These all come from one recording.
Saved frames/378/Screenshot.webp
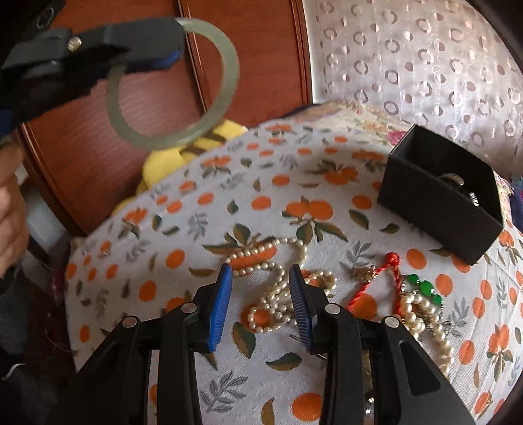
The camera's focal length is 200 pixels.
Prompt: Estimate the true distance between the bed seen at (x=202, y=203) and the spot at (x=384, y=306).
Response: 8.0 inches

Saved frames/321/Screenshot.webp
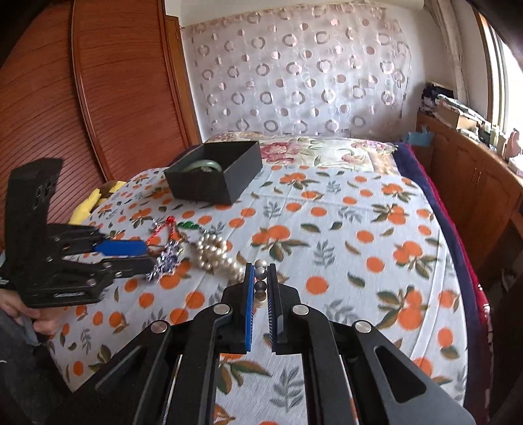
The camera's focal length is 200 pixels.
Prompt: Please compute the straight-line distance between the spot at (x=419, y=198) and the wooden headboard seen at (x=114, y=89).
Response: 50.8 inches

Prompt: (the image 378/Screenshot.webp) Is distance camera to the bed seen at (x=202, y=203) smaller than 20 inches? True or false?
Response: True

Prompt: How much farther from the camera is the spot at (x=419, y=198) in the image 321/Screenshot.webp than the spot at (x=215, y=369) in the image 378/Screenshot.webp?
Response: 5.6 inches

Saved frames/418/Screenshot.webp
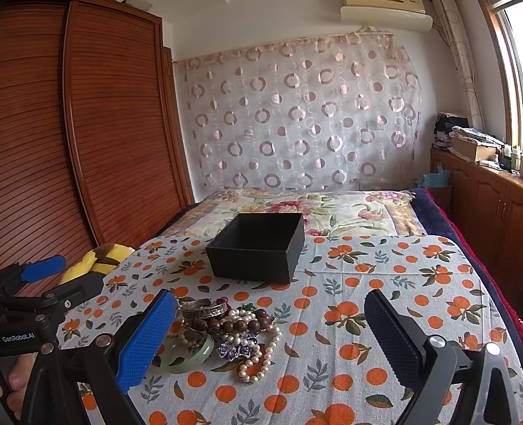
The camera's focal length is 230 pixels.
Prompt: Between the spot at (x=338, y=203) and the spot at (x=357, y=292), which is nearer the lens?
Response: The spot at (x=357, y=292)

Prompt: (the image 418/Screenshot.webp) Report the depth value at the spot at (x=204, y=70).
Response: 78.6 inches

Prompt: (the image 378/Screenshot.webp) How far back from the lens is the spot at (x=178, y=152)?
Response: 17.7 inches

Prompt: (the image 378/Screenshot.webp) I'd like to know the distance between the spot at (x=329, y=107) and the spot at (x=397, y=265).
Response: 47.2 inches

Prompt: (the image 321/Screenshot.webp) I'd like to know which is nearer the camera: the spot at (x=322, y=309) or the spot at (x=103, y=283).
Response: The spot at (x=103, y=283)

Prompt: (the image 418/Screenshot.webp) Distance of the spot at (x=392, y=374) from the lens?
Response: 6.1 inches

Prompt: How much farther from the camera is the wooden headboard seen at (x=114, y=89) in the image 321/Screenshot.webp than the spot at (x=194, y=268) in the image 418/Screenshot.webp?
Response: 11.1 inches

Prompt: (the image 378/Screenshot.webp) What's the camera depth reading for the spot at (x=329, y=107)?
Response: 40.7 inches

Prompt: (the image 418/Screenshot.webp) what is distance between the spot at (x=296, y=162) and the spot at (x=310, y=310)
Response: 78.8 inches

